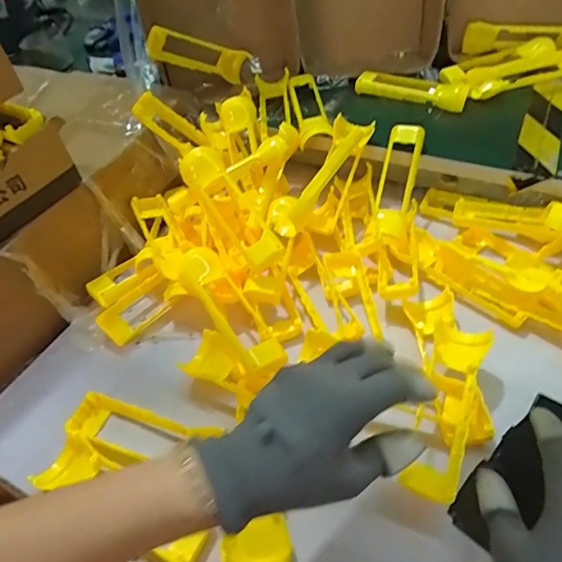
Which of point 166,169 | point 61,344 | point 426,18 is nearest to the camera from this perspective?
point 61,344

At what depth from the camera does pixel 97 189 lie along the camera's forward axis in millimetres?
561

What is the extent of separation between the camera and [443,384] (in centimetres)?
41.1

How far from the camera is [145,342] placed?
0.516 m

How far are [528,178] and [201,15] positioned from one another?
63.0 cm

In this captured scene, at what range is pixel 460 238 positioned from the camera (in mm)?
571

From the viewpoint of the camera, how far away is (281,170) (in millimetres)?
636

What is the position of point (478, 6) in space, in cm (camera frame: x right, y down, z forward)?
(32.0, -44.5, 74.6)

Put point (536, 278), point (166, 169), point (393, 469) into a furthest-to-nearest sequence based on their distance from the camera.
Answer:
point (166, 169)
point (536, 278)
point (393, 469)

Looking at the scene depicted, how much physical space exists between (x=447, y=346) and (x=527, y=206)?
9.85 inches

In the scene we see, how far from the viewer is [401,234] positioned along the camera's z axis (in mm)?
558

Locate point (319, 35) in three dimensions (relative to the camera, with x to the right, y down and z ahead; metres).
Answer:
(0.063, -0.404, 0.759)

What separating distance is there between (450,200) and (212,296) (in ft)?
1.171

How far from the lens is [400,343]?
1.594ft

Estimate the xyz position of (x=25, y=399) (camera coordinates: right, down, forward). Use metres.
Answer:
(-0.270, 0.125, 0.488)

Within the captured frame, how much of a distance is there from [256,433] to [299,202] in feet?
1.027

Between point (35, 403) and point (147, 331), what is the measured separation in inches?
5.28

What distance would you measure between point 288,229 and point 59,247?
0.869 feet

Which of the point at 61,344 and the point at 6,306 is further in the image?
the point at 61,344

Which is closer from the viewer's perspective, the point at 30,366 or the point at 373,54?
the point at 30,366

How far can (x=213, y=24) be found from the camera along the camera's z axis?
34.07 inches

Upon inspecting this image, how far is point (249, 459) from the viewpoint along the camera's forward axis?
0.258 m

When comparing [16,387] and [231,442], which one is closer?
[231,442]
